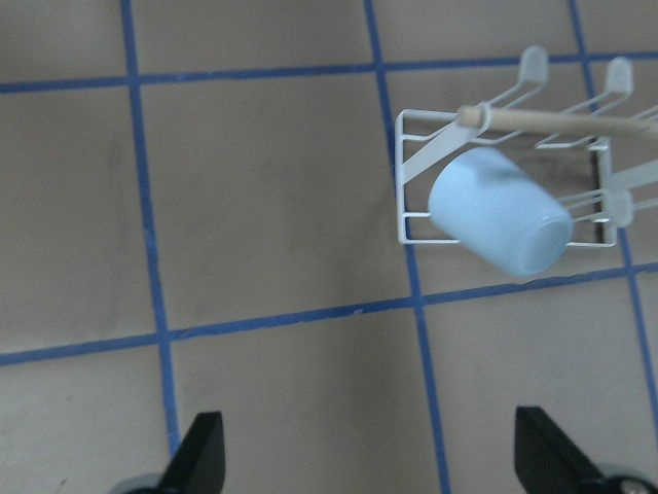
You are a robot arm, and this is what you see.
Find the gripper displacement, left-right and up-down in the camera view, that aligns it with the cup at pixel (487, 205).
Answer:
3.9 in to the right and 2.6 in up.
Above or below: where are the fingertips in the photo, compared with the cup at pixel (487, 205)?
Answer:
In the photo, the fingertips are below the cup at pixel (487, 205).
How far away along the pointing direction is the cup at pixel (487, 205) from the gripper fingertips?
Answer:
7.4 in ahead.
